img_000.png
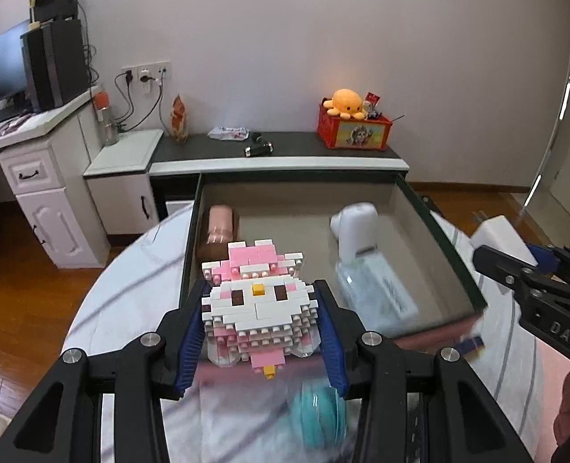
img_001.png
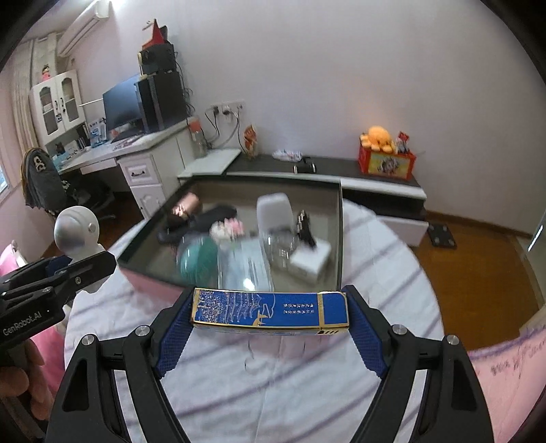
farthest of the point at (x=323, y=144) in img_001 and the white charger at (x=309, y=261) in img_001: the point at (x=323, y=144) in img_001
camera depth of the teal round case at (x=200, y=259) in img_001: 24 cm
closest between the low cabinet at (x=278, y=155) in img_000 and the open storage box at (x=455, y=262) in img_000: the open storage box
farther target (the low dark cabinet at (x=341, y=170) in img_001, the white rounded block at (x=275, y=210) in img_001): the low dark cabinet
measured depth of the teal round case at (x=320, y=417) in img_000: 15 cm
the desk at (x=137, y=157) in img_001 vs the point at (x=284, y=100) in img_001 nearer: the desk at (x=137, y=157) in img_001
